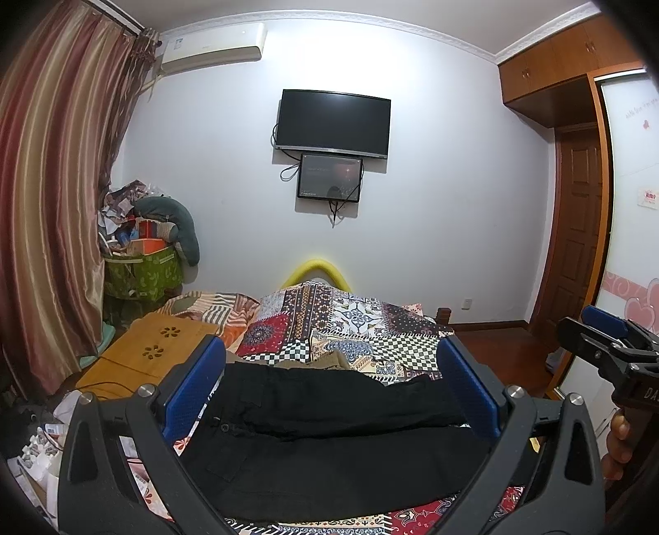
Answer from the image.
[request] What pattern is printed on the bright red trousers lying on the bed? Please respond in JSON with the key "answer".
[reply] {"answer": "The trousers lying on the bed are not bright red; they are plain black with no visible printed pattern."}
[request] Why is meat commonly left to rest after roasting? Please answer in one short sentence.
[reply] Resting helps the meat retain its juices when it is carved.
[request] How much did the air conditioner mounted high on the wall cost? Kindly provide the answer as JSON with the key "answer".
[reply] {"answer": "The price of the air conditioner cannot be determined from the photo."}
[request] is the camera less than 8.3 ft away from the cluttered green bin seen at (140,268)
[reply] Yep.
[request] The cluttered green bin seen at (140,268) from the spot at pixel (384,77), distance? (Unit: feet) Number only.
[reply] 6.8
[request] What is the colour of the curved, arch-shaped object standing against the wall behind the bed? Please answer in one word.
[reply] Yellow
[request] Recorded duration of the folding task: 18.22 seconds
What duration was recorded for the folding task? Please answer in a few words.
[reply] 18.22 seconds
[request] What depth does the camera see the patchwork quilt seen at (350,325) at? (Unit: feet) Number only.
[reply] 2.8
